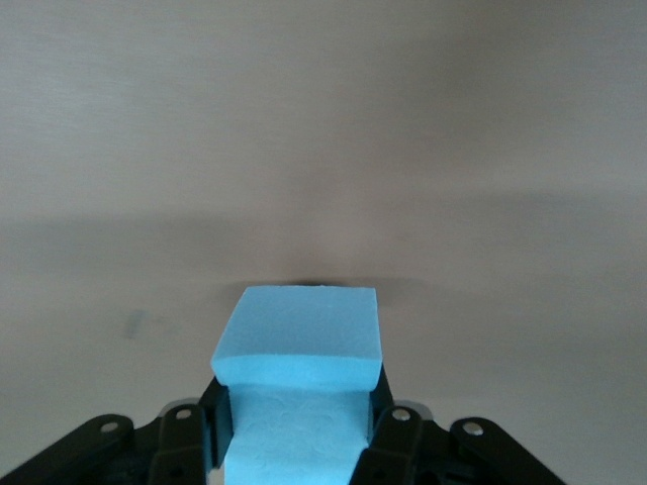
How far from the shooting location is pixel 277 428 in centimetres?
14.0

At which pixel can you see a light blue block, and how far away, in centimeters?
(299, 349), 13.6 centimeters

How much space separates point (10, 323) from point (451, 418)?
0.258 metres

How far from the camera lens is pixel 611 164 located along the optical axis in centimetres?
19.6

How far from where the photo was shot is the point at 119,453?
0.103m

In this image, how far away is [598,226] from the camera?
0.669ft

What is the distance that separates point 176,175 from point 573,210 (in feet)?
0.672

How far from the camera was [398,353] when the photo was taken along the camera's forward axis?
22.1cm

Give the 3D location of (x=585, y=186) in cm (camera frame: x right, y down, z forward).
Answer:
(13.3, -3.1, 19.9)

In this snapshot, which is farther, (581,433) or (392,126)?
(581,433)

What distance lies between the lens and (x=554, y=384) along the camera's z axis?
227 mm

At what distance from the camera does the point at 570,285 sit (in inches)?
8.34

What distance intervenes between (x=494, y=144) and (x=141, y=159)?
0.177 m

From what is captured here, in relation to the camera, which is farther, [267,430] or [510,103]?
[510,103]

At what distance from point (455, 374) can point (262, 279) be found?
0.123 metres

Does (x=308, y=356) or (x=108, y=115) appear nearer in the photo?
(x=308, y=356)

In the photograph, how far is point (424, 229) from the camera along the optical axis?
8.04 inches

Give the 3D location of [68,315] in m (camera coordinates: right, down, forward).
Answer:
(-0.144, 0.038, 0.216)
